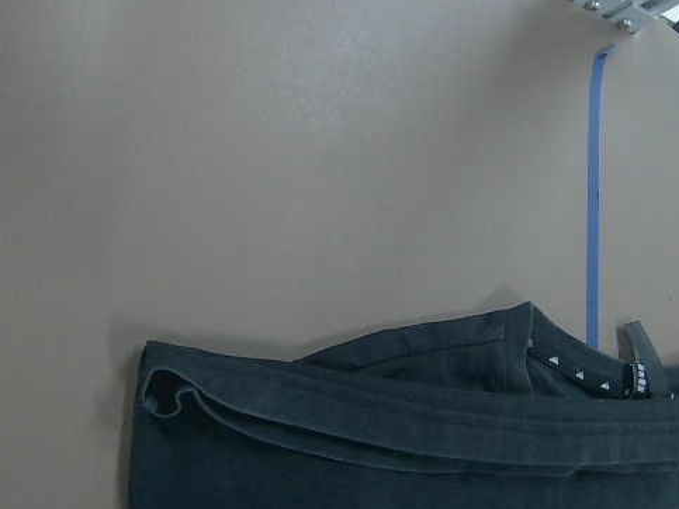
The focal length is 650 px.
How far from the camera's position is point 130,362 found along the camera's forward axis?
27.1 centimetres

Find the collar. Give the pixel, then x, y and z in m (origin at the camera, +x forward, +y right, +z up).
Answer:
(578,371), at (0.387, 0.139, -0.068)

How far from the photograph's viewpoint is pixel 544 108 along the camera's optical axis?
1.355 feet

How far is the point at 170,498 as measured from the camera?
0.27 m

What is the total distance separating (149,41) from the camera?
298 millimetres

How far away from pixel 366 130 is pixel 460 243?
0.08 m

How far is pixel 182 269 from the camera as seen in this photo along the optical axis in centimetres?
28.7

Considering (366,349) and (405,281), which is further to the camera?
(405,281)

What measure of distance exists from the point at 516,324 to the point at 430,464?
0.09 meters

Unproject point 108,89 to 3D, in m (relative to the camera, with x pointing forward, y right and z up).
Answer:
(0.285, -0.102, 0.073)

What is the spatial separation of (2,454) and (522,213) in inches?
11.51

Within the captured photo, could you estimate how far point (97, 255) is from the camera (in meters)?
0.27

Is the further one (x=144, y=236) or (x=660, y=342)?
(x=660, y=342)

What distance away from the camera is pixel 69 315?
0.26m

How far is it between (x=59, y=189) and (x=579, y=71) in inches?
13.27

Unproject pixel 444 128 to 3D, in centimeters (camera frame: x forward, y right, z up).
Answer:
(37.2, 6.0, 7.2)

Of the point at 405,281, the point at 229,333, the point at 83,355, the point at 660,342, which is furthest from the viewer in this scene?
the point at 660,342

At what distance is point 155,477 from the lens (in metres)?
0.27
